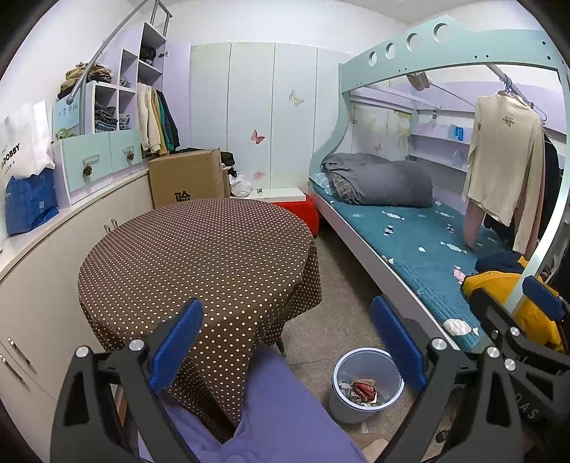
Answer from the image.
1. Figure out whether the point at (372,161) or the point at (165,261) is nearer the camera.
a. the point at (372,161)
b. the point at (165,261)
b
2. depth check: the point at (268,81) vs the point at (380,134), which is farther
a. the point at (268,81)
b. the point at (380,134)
b
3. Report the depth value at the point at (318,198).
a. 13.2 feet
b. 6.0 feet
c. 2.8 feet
b
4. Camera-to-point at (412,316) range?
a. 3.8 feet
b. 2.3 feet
b
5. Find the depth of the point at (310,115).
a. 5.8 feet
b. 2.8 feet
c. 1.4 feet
a
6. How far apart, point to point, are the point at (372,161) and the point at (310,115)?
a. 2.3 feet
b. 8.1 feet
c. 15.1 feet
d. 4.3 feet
a
